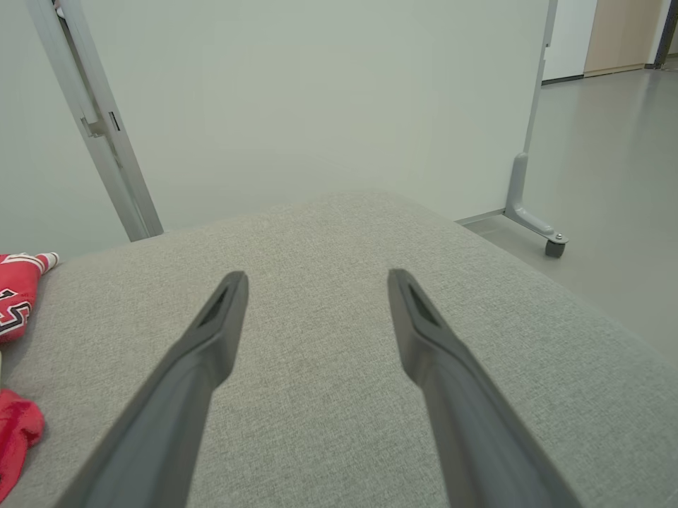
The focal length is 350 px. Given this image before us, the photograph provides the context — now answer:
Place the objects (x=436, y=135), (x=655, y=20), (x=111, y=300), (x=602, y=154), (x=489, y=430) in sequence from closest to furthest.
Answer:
(x=489, y=430), (x=111, y=300), (x=436, y=135), (x=602, y=154), (x=655, y=20)

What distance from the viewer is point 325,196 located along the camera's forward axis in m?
0.55

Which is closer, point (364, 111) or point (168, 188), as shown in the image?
point (168, 188)

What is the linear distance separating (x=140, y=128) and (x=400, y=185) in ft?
2.04

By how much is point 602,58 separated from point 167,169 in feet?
13.73

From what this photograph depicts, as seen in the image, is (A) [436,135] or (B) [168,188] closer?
(B) [168,188]

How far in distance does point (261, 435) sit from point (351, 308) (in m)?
0.13

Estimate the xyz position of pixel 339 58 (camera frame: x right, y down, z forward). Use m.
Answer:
(0.000, -0.408, 0.717)

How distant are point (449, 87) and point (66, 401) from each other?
916mm

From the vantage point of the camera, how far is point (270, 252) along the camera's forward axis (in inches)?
15.25

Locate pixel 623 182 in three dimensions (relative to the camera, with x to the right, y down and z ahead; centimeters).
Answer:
(109.6, -27.7, 141.0)

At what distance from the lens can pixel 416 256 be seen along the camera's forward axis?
1.222 feet

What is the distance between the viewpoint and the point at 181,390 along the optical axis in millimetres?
64

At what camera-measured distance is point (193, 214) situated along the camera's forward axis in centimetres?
76.0

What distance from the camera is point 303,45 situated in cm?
68.0

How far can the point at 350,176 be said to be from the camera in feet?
2.82

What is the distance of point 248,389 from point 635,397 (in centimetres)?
25.8

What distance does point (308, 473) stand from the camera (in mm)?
196

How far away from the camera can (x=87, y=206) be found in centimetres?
65.4

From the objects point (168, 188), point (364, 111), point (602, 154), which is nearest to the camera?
point (168, 188)

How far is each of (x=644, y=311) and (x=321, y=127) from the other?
33.04 inches

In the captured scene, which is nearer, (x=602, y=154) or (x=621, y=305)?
(x=621, y=305)

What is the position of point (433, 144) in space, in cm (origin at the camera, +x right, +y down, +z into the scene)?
(23.7, -27.7, 90.3)
